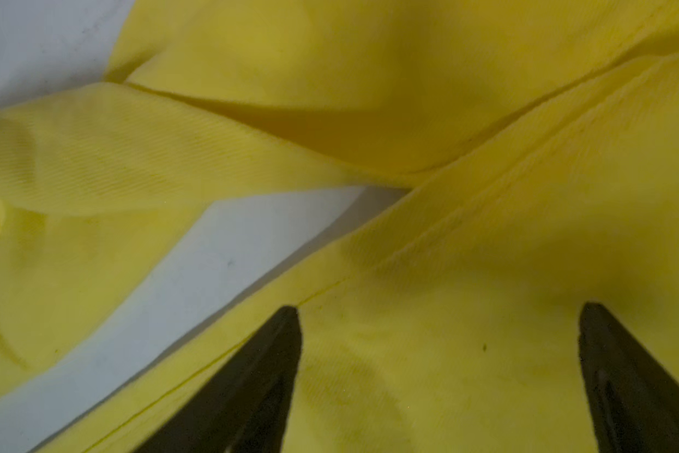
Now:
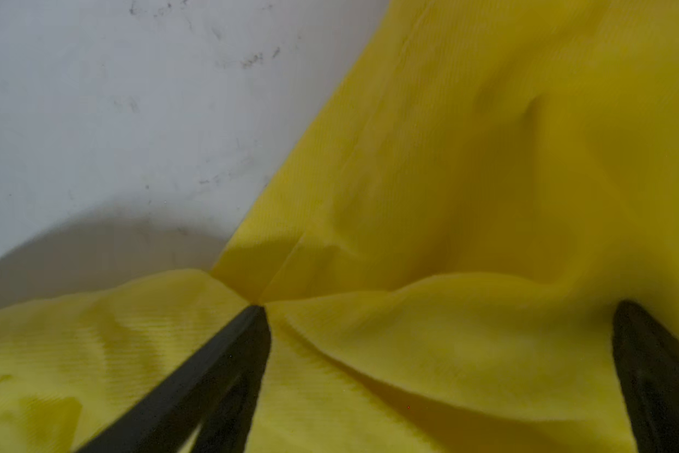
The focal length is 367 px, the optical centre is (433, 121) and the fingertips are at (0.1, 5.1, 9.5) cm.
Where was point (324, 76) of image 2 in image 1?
out of view
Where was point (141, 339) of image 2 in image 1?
[14, 124]
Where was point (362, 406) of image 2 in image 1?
[183, 116]
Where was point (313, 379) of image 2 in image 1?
[147, 116]
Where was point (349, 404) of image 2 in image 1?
[174, 118]
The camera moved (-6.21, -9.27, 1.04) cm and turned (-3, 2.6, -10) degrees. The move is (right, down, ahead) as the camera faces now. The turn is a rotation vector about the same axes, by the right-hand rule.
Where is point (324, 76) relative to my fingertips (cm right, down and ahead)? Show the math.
In image 1: out of view, so can't triangulate
Depth: about 13.1 cm
Right of the camera = (x - centre x) * depth / focal length = (324 - 433) * 13.1 / 367 = -3.9 cm
Down from the camera = (y - centre y) * depth / focal length = (76 - 121) * 13.1 / 367 = -1.6 cm
From the fingertips = (right, down, depth) - fingertips = (-3.9, -1.6, 13.1) - (0.1, 5.1, 9.5) = (-4.0, -6.7, 3.6) cm
Between the fingers? no
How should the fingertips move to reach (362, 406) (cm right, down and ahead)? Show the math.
In image 1: (183, 116)
Lens distortion: small
Corrected for the turn = (183, 116) rotated by (3, -2.6, 10) degrees = (163, 50)
Shift in y = 50 - 406 = -356 px
Pixels from centre = 50 - 121 = -71 px
Depth = (focal length * move down - pixels from centre * move ahead) / shift = (367 * (-9.27) - (-71) * 1.04) / (-356) = (-3402.09 - (-73.84)) / (-356) = -3328.25 / (-356) = 9.3 cm
Right of the camera: about -1.8 cm
Down from the camera: about 6.8 cm
From the fingertips = (right, down, depth) - fingertips = (-1.8, 6.8, 9.3) - (0.1, 5.1, 9.5) = (-1.9, 1.7, -0.2) cm
Between the fingers? maybe
